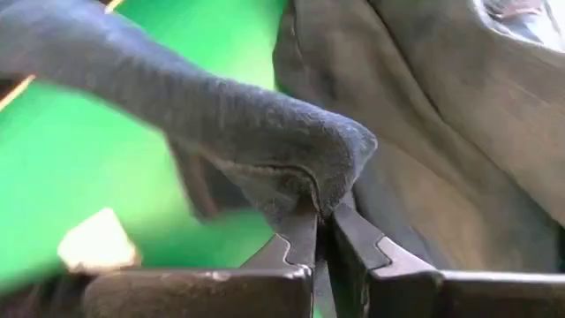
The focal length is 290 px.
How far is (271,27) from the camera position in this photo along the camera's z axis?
0.245m

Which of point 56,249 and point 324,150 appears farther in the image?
point 56,249

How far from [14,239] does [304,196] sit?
0.206 m

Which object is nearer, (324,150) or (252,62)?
(324,150)

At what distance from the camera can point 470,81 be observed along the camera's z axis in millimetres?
210

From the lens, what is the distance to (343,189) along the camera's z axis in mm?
100

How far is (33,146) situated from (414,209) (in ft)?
0.944

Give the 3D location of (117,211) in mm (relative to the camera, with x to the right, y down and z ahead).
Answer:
(-120, 35, 204)

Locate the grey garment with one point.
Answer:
(264, 140)

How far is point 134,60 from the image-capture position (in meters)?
0.121

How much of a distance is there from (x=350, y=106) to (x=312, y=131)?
14.1 cm

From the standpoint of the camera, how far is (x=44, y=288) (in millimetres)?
189

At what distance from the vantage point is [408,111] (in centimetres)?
23.1

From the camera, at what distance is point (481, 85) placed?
0.207m

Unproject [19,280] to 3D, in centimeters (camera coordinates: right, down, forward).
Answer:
(-17.5, 7.8, 18.7)

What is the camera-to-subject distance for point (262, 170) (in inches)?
4.50

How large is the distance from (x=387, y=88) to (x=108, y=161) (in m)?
0.220
